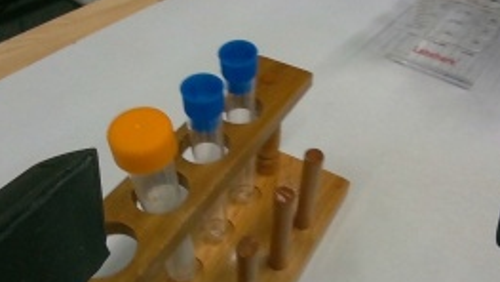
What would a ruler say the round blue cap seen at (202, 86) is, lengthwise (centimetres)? 2.2 cm
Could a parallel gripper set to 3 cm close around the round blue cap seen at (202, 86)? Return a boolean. true
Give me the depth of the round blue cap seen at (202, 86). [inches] 6.1 in
